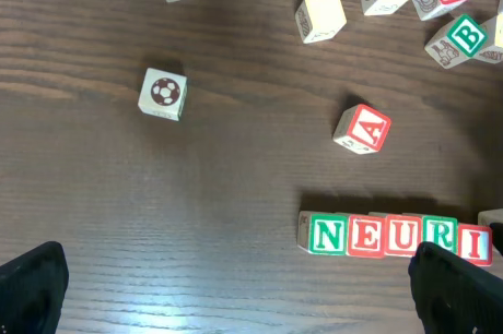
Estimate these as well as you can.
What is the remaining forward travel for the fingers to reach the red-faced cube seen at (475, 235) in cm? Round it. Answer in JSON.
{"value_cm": 15}
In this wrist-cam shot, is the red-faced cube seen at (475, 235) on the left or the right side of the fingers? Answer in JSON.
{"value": "right"}
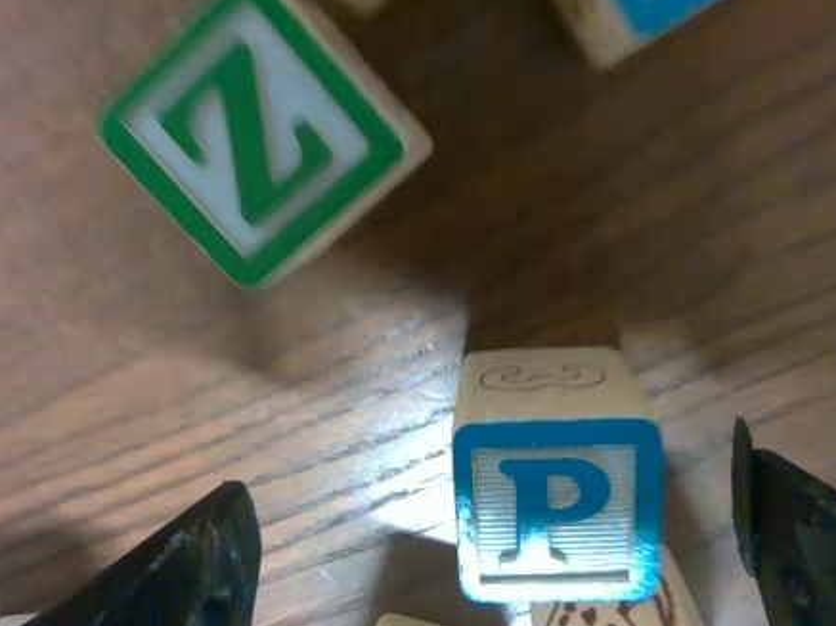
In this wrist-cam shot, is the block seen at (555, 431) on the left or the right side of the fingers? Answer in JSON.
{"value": "right"}
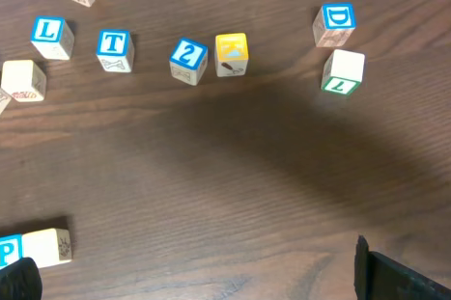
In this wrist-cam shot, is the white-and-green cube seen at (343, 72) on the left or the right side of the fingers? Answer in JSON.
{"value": "right"}
